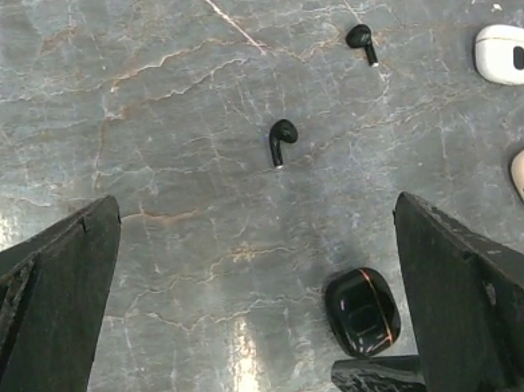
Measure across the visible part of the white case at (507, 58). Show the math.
Real size ≈ 4.5 cm
Edges: (507, 26), (507, 84)
Size in the image = 84 − 26 = 58 px
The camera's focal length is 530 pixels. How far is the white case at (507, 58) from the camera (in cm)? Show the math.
Distance from the camera = focal length × real size ÷ size in the image = 530 × 4.5 ÷ 58 = 41.1 cm
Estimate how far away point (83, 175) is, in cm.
30.5
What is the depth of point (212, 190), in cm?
32.8
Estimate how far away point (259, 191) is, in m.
0.338
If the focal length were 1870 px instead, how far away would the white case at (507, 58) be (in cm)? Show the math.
Distance from the camera = focal length × real size ÷ size in the image = 1870 × 4.5 ÷ 58 = 145.1 cm
